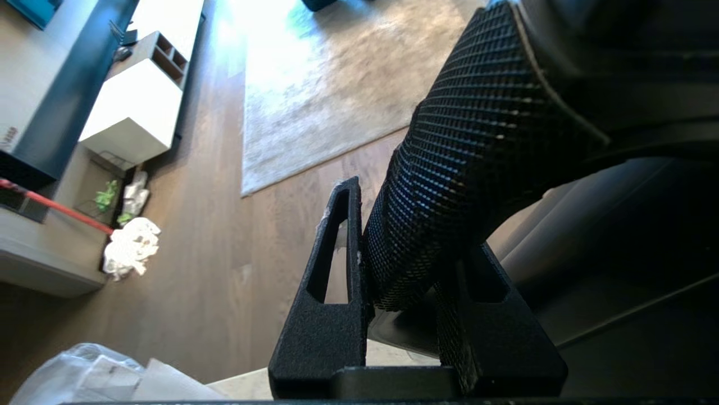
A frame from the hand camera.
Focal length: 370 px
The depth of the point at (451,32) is 2.05 m.
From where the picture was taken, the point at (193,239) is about 2.03 m away.
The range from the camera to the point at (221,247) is 1.91 m.
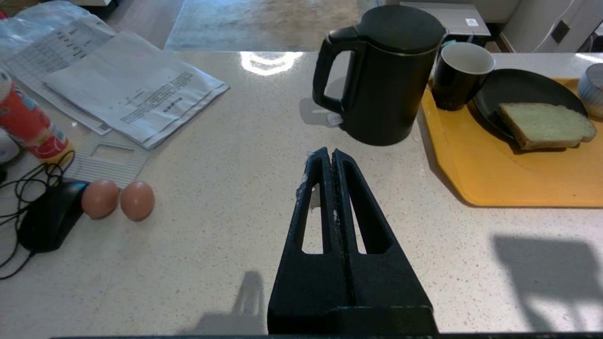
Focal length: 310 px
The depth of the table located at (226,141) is 0.56 m.
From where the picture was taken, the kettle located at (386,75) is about 0.44 m away.
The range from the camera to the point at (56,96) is 0.64 m.
